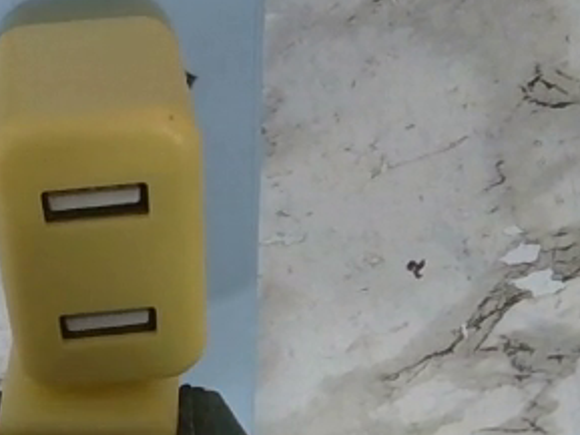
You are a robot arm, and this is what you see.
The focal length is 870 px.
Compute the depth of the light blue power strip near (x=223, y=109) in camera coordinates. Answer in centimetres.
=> 14.8 cm.
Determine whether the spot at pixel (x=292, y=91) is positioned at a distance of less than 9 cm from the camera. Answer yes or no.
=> No.
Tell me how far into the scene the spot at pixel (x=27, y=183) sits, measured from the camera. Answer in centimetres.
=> 9.8 cm.
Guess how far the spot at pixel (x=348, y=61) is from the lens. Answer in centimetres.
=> 18.0 cm.
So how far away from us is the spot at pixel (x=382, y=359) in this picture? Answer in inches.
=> 8.8 in.
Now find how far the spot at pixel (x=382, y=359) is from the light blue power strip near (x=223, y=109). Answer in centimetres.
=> 10.0 cm.
